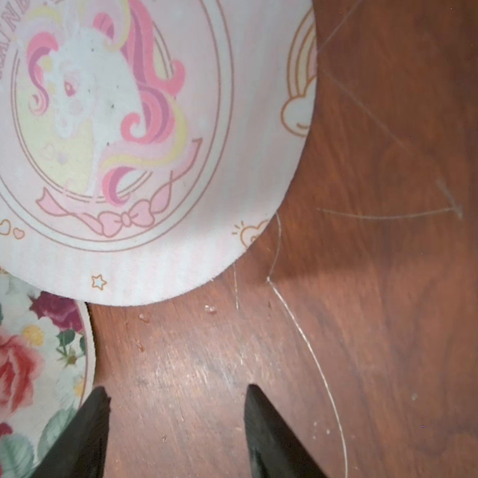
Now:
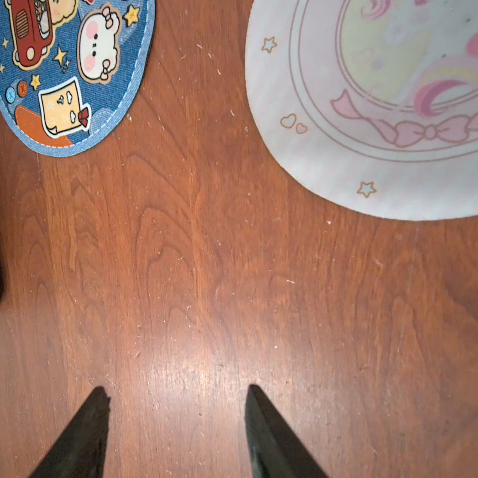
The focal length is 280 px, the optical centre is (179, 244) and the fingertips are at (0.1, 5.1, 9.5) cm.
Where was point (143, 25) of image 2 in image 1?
out of view
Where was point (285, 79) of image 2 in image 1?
out of view
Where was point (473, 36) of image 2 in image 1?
[122, 121]
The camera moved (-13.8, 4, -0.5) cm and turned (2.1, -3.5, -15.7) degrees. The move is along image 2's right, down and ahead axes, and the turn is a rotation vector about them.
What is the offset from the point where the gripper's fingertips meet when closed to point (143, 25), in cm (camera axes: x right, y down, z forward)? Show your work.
In image 1: out of view, so can't triangulate
Depth ≈ 19.2 cm
Right of the camera ≈ -2.5 cm
Down from the camera ≈ -14.1 cm
From the fingertips = (right, down, depth) - fingertips = (-2.5, -14.1, 19.2) - (0.1, 5.1, 9.5) = (-2.6, -19.2, 9.7) cm
Between the fingers? no
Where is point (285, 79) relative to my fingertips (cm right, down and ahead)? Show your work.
In image 1: out of view, so can't triangulate
Depth ≈ 16.1 cm
Right of the camera ≈ 6.1 cm
Down from the camera ≈ -8.9 cm
From the fingertips = (right, down, depth) - fingertips = (6.1, -8.9, 16.1) - (0.1, 5.1, 9.5) = (6.0, -14.0, 6.6) cm
Between the fingers? no
